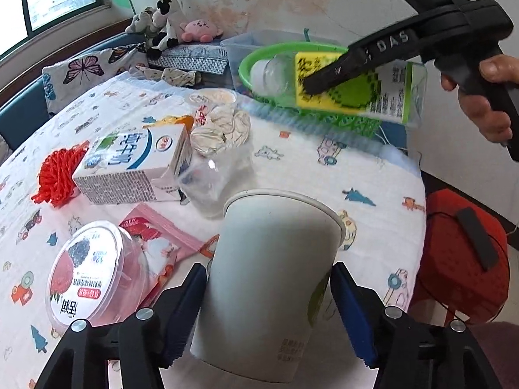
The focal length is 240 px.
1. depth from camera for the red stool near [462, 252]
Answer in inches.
I'd estimate 15.1 in.
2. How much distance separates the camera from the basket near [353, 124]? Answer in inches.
I'd say 10.8 in.
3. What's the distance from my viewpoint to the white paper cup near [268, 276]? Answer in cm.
Maybe 9.3 cm.
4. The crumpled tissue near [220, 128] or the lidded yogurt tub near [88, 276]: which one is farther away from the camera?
The crumpled tissue is the farther one.
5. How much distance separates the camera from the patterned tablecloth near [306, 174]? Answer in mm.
About 224 mm.
